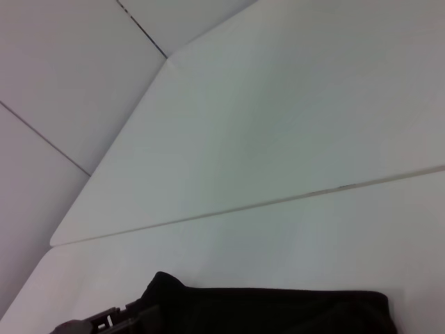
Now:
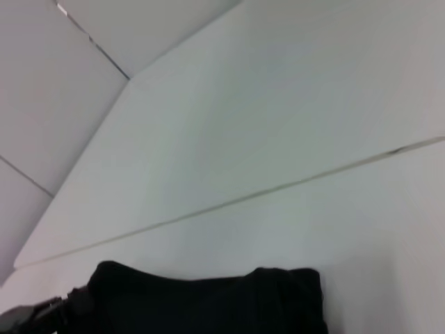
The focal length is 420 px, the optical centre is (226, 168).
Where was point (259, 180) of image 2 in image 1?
[312, 182]
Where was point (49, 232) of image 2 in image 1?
[85, 213]
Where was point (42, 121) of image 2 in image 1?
[79, 99]
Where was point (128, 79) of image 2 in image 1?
[165, 58]
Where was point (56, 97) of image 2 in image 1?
[94, 74]
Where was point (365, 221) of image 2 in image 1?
out of view
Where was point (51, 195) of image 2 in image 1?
[88, 174]
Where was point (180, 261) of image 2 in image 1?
[225, 261]
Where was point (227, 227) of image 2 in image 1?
[276, 230]
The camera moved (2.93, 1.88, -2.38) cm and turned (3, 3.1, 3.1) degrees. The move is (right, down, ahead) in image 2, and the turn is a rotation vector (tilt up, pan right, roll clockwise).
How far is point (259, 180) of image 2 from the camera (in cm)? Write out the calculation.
In image 1: (312, 182)
Lens distortion: small
Corrected for the turn = (312, 182) rotated by (-3, -3.1, -3.1) degrees = (290, 200)
Parallax in x = 290 − 259 = 31 px
Pixels from centre = 290 − 226 = 64 px
Depth = (focal length × move right − pixels from centre × move ahead) ÷ parallax = (420 × 2.93 − 64 × (-2.38)) ÷ 31 = (1230.6 − (-152.32)) ÷ 31 = 1382.92 ÷ 31 = 44.6 cm
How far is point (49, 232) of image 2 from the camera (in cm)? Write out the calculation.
In image 1: (85, 213)
Lens distortion: small
Corrected for the turn = (85, 213) rotated by (-3, -3.1, -3.1) degrees = (61, 245)
Parallax in y = 245 − 232 = 13 px
Pixels from centre = 245 − 168 = 77 px
Depth = (focal length × move down − pixels from centre × move ahead) ÷ parallax = (420 × 1.88 − 77 × (-2.38)) ÷ 13 = (789.6 − (-183.26)) ÷ 13 = 972.86 ÷ 13 = 74.8 cm
